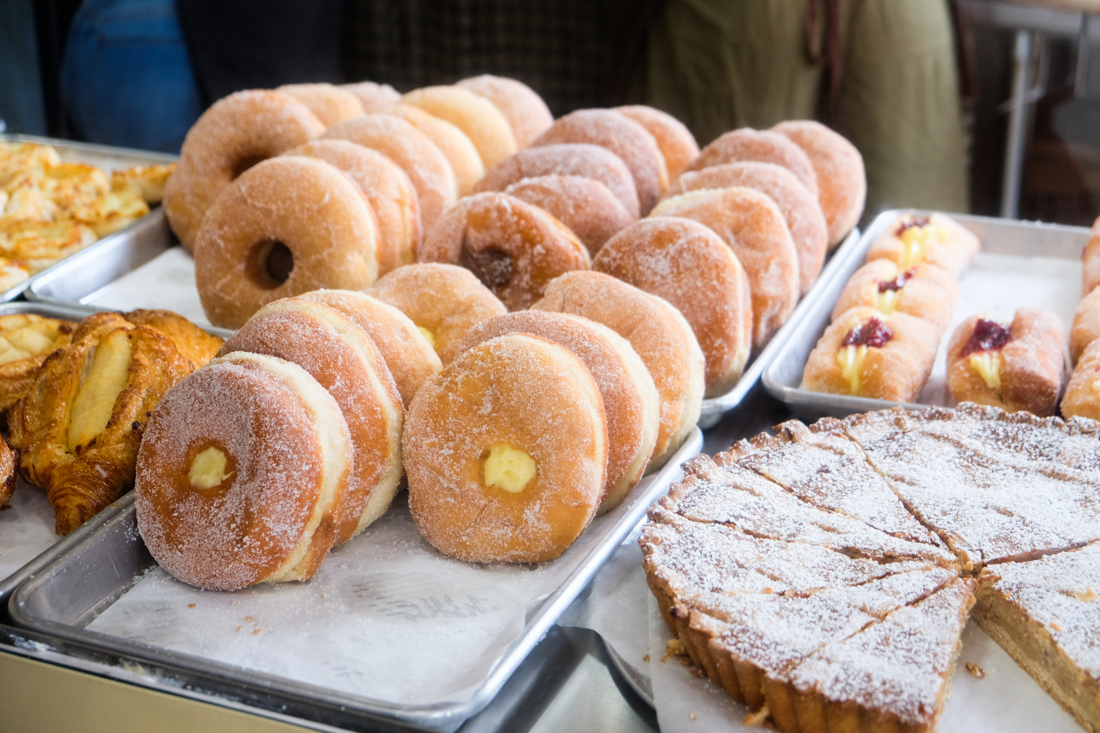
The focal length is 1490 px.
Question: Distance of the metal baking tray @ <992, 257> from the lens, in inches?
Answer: 35

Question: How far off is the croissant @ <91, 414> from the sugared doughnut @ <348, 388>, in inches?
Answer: 5

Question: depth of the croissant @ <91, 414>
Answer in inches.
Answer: 27

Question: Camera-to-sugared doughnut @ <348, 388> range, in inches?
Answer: 25

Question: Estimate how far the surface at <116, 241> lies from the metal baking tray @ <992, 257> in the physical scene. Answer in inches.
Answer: 21

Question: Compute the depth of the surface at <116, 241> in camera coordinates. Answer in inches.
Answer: 36

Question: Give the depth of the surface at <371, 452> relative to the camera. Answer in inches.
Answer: 25

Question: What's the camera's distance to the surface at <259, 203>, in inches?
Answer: 31

